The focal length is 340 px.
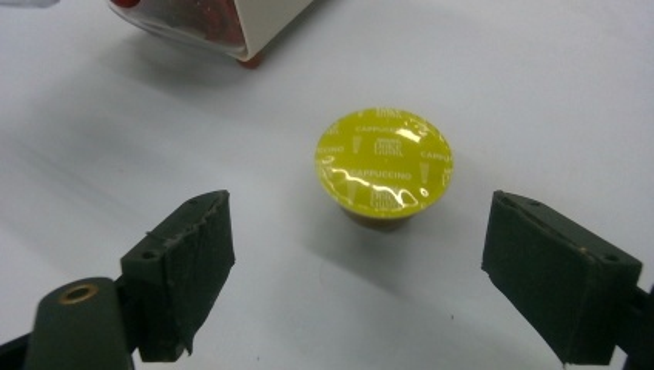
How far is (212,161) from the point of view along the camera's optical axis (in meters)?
0.182

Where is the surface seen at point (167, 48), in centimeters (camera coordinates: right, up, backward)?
(-11.5, 9.8, -24.0)

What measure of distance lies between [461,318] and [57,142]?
0.235 meters

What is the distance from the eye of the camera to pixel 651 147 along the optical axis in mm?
173

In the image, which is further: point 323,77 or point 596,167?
point 323,77

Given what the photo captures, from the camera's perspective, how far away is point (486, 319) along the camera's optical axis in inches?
5.17

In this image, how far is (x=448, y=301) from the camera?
0.136m

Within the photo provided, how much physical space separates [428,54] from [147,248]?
0.695 feet

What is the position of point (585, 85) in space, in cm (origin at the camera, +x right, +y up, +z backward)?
(15.5, 5.9, -19.9)

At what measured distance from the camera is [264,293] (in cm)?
14.1

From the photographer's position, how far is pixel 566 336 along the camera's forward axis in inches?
2.64

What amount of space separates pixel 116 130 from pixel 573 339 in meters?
0.228

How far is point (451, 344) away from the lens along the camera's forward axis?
127 mm

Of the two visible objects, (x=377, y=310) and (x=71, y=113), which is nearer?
(x=377, y=310)

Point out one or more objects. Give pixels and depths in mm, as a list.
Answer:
- glossy yellow foil lid (383, 164): 129 mm

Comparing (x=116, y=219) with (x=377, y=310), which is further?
(x=116, y=219)

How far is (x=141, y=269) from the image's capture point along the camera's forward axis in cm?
6.1

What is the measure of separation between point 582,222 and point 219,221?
15.9cm
